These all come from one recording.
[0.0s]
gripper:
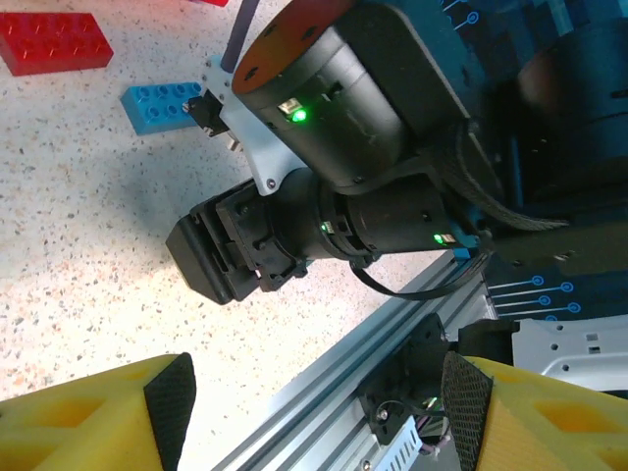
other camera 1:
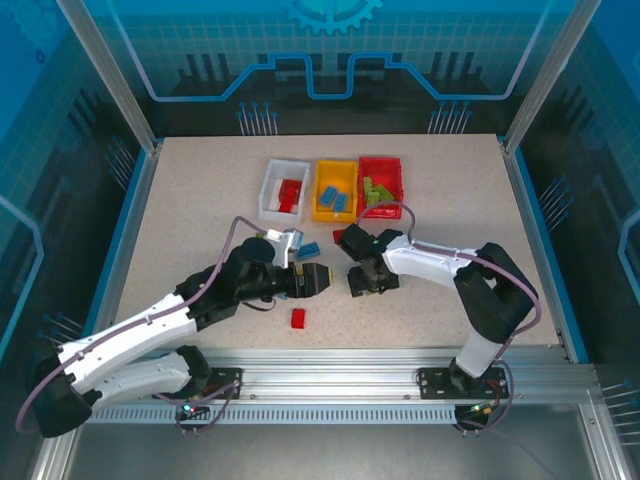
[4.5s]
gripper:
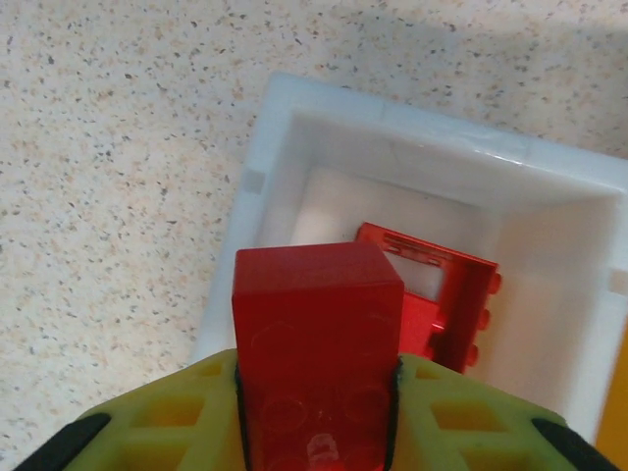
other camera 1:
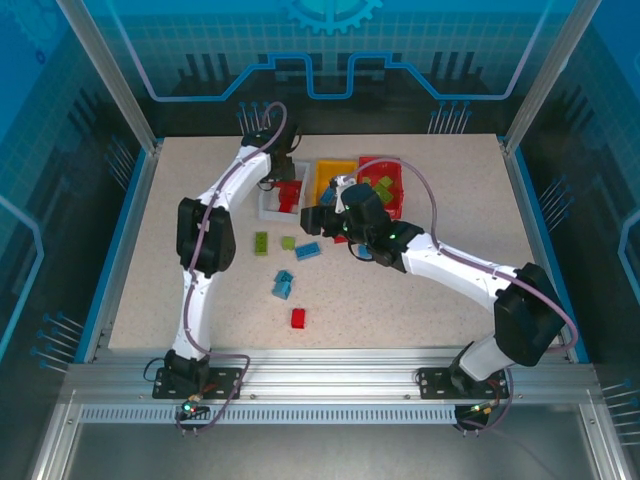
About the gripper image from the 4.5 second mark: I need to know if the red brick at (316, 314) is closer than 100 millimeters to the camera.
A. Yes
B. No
A. Yes
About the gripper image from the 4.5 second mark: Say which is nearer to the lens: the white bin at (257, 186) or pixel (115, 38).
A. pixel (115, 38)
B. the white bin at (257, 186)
B. the white bin at (257, 186)
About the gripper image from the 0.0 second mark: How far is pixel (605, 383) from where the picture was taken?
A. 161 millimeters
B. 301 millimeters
B. 301 millimeters
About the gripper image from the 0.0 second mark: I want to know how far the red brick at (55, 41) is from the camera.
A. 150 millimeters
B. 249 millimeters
B. 249 millimeters
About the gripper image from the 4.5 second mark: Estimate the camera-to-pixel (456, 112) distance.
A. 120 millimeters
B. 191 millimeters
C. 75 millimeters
B. 191 millimeters
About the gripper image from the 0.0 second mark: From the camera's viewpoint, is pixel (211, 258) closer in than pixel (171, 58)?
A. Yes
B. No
A. Yes
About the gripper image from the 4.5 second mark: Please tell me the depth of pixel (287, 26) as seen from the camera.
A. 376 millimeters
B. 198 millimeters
B. 198 millimeters
